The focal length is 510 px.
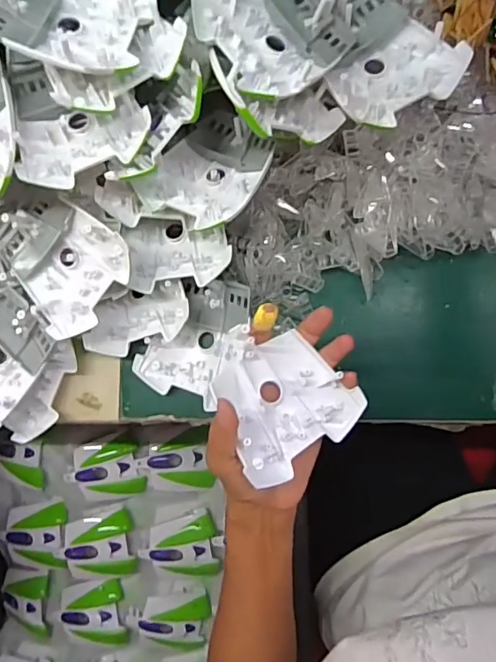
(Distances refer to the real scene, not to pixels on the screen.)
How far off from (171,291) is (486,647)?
328 millimetres

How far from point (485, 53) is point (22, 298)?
42.9 cm

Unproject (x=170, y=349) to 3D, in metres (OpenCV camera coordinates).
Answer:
(-0.070, 0.016, 0.463)

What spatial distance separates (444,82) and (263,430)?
0.291 m

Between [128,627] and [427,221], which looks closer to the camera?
[427,221]

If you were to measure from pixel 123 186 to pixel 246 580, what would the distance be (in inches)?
13.18

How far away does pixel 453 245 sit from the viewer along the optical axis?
0.420 metres

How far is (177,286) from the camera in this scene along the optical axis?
442mm

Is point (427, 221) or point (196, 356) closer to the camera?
point (427, 221)

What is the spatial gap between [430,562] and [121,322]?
0.357 metres

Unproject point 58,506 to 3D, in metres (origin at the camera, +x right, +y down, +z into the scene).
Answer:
(-0.272, 0.250, 0.730)

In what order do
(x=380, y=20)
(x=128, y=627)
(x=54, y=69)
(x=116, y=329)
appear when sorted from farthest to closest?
(x=128, y=627), (x=116, y=329), (x=380, y=20), (x=54, y=69)

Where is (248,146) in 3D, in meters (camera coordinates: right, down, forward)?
(0.000, -0.152, 0.419)

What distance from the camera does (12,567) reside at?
754mm

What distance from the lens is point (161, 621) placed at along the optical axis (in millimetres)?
677

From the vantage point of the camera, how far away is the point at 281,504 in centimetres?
38.8

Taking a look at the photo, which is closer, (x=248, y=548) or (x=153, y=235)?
(x=248, y=548)

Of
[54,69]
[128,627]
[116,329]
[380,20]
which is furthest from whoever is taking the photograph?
[128,627]

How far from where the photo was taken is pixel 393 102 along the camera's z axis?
0.380 metres

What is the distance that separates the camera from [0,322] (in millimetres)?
448

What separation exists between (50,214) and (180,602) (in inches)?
20.89

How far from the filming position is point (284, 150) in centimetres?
42.6

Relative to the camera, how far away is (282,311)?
1.473 ft
